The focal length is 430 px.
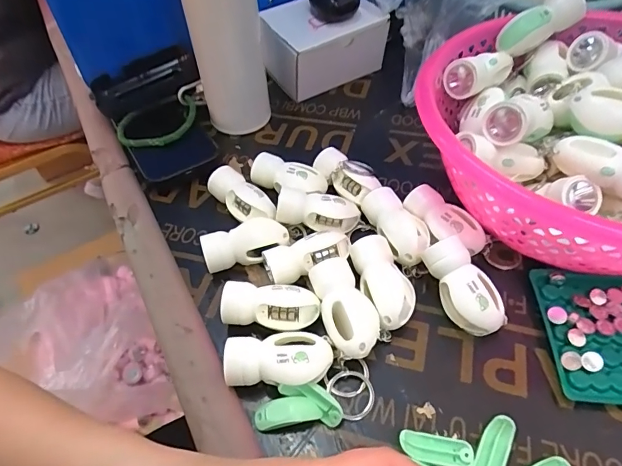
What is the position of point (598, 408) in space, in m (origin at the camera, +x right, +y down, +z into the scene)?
(0.174, 0.106, 0.268)

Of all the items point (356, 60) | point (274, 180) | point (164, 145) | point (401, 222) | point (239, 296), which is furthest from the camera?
point (356, 60)

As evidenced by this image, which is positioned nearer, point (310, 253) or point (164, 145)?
point (310, 253)

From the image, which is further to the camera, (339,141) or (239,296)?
(339,141)

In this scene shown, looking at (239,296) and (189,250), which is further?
(189,250)

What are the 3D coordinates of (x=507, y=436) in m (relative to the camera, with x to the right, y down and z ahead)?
(0.111, 0.115, 0.249)

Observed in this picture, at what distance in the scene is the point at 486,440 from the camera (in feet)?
0.82

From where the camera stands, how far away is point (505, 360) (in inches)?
11.30

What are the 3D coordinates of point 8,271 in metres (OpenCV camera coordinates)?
(-0.996, 0.128, 1.382)

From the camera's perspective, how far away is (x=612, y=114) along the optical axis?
301 mm

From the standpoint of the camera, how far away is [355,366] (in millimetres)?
284

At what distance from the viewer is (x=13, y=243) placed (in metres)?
1.37

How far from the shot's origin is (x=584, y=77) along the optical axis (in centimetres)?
33.0

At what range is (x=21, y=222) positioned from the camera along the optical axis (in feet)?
4.45

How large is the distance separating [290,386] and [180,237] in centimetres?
16.6

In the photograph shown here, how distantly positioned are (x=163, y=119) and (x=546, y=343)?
37.8 centimetres

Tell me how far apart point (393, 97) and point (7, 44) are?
0.70 metres

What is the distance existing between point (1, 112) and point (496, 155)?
92.2 cm

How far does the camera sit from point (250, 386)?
0.28m

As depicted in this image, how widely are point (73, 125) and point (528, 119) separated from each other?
2.944 feet

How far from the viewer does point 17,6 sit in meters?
0.67

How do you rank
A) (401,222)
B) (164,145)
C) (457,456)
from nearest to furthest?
(457,456) → (401,222) → (164,145)

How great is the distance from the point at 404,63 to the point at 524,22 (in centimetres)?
16.0
